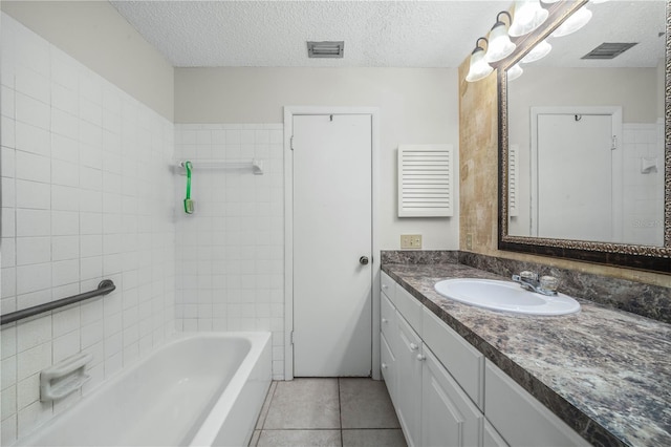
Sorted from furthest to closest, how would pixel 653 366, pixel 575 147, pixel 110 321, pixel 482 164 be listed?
pixel 482 164, pixel 110 321, pixel 575 147, pixel 653 366

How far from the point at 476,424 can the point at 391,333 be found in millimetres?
809

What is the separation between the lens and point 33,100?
923 millimetres

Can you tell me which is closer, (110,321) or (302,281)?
(110,321)

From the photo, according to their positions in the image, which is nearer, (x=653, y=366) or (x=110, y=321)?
(x=653, y=366)

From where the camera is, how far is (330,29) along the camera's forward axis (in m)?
1.43

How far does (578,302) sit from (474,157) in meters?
1.06

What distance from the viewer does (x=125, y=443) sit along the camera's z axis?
3.86ft

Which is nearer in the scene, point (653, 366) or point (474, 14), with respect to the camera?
point (653, 366)

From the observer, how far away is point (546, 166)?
1129mm

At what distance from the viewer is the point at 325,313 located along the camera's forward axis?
1.77 meters

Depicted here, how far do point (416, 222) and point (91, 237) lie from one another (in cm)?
191

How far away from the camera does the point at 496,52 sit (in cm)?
123

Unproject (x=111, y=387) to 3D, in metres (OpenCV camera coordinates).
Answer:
(-1.12, 0.82, 1.19)

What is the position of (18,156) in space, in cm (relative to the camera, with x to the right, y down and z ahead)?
(-117, -25, 88)

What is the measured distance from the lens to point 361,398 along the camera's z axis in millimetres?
1566

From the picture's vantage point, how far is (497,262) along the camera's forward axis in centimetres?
139

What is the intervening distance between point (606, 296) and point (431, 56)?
167 centimetres

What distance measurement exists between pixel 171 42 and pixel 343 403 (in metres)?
2.57

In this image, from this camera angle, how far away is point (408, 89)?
179 centimetres

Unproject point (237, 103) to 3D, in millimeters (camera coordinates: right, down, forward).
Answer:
(-730, -894, 1771)

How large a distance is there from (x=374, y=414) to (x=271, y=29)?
240 centimetres

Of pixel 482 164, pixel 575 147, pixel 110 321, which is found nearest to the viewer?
pixel 575 147
